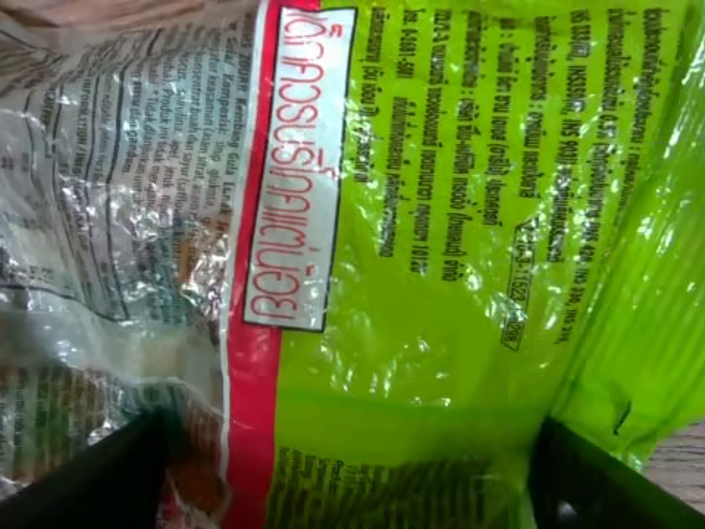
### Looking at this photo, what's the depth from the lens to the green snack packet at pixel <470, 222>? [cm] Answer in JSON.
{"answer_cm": 6.9}

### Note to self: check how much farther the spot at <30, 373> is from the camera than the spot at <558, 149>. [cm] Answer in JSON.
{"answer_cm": 2.4}

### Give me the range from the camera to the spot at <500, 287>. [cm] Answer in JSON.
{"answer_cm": 7.0}

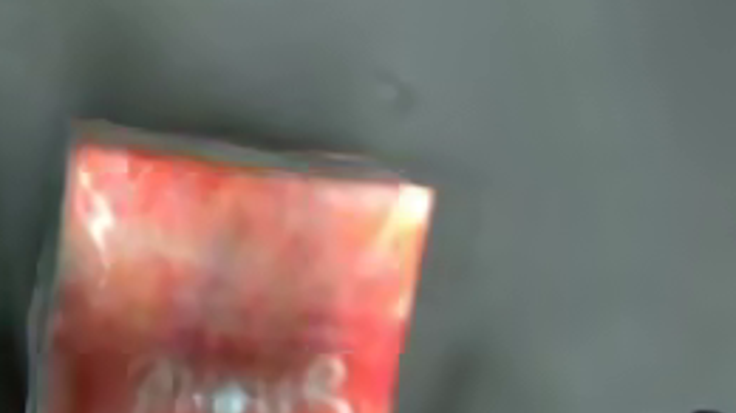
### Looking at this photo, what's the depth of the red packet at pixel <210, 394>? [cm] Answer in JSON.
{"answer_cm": 11.6}

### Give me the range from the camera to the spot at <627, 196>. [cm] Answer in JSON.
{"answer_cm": 17.6}

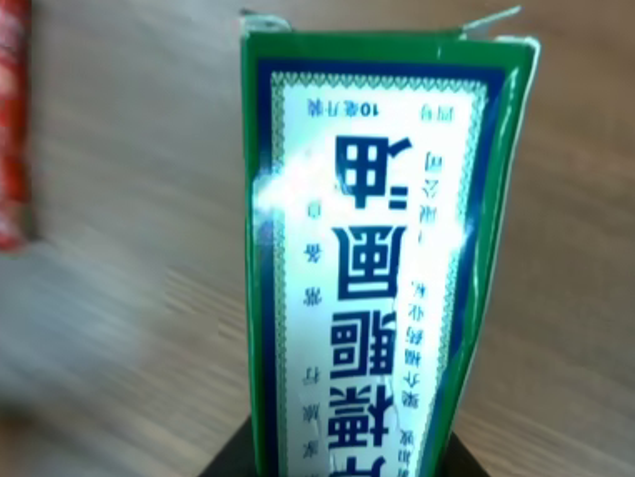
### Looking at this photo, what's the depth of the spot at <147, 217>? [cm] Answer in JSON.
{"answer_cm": 33.4}

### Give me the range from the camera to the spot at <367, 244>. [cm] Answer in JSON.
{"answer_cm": 6.4}

